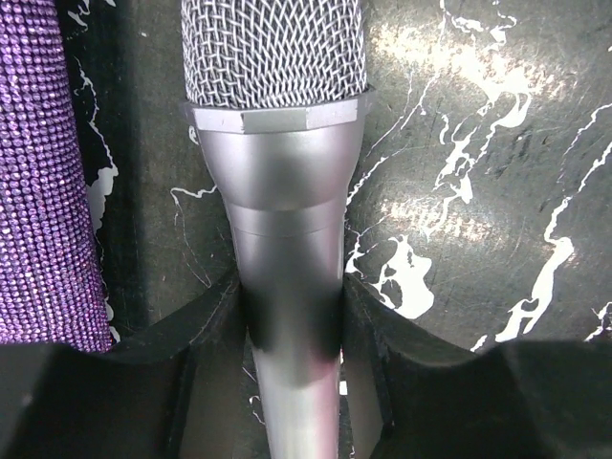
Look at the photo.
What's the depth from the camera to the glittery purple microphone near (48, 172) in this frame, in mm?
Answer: About 108 mm.
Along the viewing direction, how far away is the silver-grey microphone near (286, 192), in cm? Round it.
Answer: Somewhere near 9 cm.
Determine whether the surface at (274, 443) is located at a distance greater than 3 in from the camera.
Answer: yep
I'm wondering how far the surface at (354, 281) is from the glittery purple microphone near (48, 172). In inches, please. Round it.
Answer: Around 4 in.
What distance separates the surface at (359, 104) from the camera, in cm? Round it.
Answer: That's 9 cm.
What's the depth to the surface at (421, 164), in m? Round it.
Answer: I'd say 0.13 m.
